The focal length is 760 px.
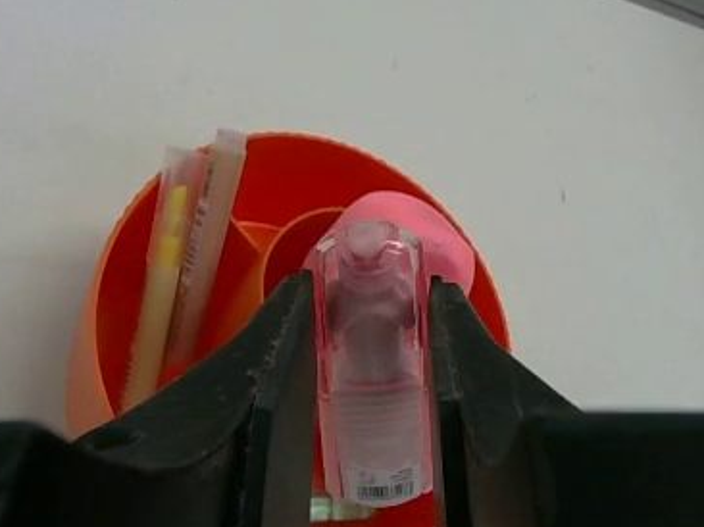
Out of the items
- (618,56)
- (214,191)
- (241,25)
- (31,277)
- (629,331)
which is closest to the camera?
(214,191)

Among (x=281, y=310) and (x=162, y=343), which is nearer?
(x=281, y=310)

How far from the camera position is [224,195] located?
9.71 inches

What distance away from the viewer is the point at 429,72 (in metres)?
0.470

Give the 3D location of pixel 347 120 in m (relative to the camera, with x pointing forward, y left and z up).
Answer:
(0.424, 0.002, 0.081)

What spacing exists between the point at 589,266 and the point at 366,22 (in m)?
0.206

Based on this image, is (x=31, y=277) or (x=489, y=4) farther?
(x=489, y=4)

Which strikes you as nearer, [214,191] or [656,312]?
[214,191]

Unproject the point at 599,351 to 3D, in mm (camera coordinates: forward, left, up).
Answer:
(431, -143, -50)

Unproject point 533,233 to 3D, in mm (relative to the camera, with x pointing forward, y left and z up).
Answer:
(448, -110, 18)

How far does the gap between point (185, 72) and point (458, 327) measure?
1.026 ft

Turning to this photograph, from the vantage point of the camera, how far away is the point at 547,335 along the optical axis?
41.9 centimetres

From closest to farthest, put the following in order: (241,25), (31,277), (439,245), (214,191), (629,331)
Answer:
(439,245) → (214,191) → (31,277) → (241,25) → (629,331)

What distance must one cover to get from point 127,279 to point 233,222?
0.039 metres

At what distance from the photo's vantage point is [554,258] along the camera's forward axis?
0.447 metres

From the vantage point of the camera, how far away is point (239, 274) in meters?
0.255

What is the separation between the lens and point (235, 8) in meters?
0.424

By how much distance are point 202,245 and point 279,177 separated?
57 mm

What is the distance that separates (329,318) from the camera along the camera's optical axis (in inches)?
6.24

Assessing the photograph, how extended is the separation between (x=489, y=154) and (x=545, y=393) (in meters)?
0.384

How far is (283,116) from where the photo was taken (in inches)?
15.99

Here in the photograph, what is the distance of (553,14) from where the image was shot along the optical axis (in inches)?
21.96

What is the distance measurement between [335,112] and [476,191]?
95mm
